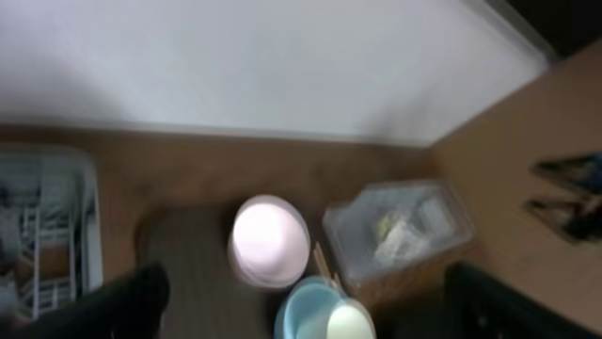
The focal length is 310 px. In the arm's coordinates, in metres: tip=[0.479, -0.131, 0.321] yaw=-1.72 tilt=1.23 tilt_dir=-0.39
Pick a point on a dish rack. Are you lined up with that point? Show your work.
Dish rack: pixel (51, 257)
Going straight down, the gripper lands: below the image
Offset right in the image ~ -0.097 m
Offset up in the image ~ 0.092 m
Image right, in the arm's axes = (cos(yaw), sin(yaw)) = (cos(-1.72), sin(-1.72)) = (-0.149, -0.989)
Image up, in the arm's axes = (-sin(yaw), cos(yaw)) = (0.989, -0.149)
Move = offset right * image right + offset up * image up = -0.097 * (-0.149, -0.989) + 0.092 * (0.989, -0.149) = (0.105, 0.082) m
Goal = tip + move = (0.479, -0.131) + (0.105, 0.082) = (0.584, -0.049) m
Length of the move = sqrt(0.105**2 + 0.082**2) = 0.133 m
Lined up (within 0.02 m)? 0.133 >= 0.02, so no
